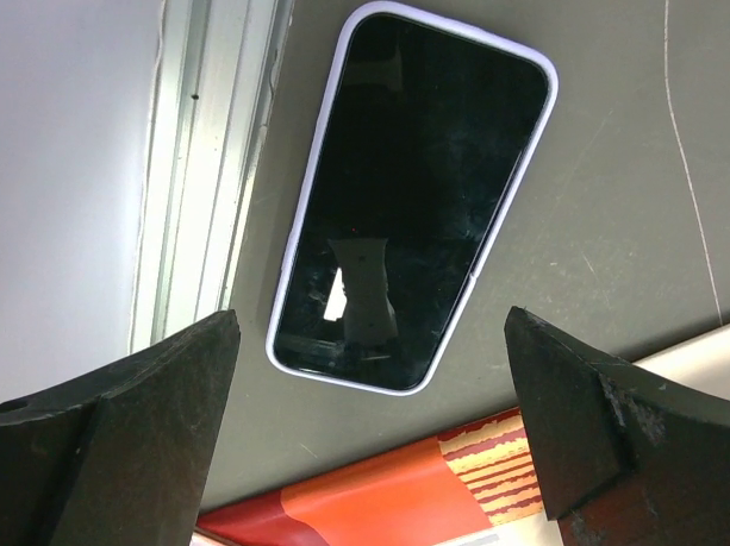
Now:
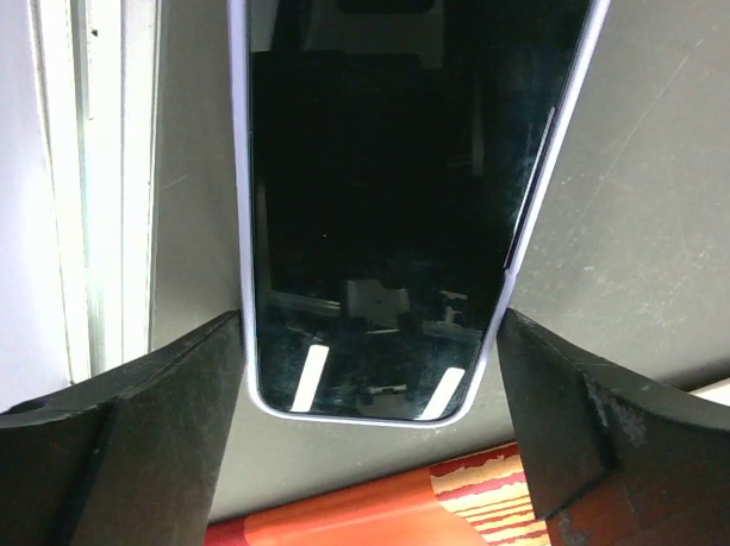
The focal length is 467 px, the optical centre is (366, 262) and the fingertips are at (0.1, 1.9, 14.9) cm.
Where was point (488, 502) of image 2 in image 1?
[485, 463]
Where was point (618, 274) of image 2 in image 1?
[574, 268]
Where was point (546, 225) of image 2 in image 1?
[521, 231]
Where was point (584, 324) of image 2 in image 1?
[552, 308]
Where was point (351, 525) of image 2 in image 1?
[371, 489]
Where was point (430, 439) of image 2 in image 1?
[437, 410]
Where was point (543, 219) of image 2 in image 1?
[519, 226]
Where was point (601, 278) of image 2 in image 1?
[563, 272]
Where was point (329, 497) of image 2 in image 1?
[354, 466]
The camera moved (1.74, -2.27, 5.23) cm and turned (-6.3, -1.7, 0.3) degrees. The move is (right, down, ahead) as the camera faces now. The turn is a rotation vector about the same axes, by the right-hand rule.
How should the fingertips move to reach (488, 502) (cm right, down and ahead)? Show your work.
Match in image 1: (485, 463)
Lens distortion: small
With the camera's turn undone = (485, 463) rotated by (6.3, 1.7, -0.3) degrees = (496, 405)
Disparity in y = 405 - 502 = -97 px
Pixels from centre = 405 - 262 = 143 px
Depth = (focal length * move down - pixels from centre * move ahead) / disparity = (467 * (-2.27) - 143 * 5.23) / (-97) = (-1060.09 - 747.89) / (-97) = -1807.98 / (-97) = 18.6 cm
Right of the camera = (x - centre x) * depth / focal length = (488 - 366) * 18.6 / 467 = 4.9 cm
Down from the camera = (y - centre y) * depth / focal length = (502 - 262) * 18.6 / 467 = 9.6 cm
From the fingertips = (right, down, depth) - fingertips = (4.9, 9.6, 18.6) - (0.1, 1.9, 14.9) = (4.8, 7.7, 3.7) cm
Between the fingers? no
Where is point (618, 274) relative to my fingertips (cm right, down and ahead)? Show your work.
Match in image 1: (574, 268)
Lens distortion: small
With the camera's turn undone = (574, 268) rotated by (6.3, 1.7, -0.3) degrees = (592, 215)
Disparity in y = 215 - 274 = -59 px
Pixels from centre = 215 - 262 = -47 px
Depth = (focal length * move down - pixels from centre * move ahead) / disparity = (467 * (-2.27) - (-47) * 5.23) / (-59) = (-1060.09 - (-245.81)) / (-59) = -814.28 / (-59) = 13.8 cm
Right of the camera = (x - centre x) * depth / focal length = (618 - 366) * 13.8 / 467 = 7.4 cm
Down from the camera = (y - centre y) * depth / focal length = (274 - 262) * 13.8 / 467 = 0.4 cm
From the fingertips = (right, down, depth) - fingertips = (7.4, 0.4, 13.8) - (0.1, 1.9, 14.9) = (7.3, -1.5, -1.1) cm
Between the fingers? no
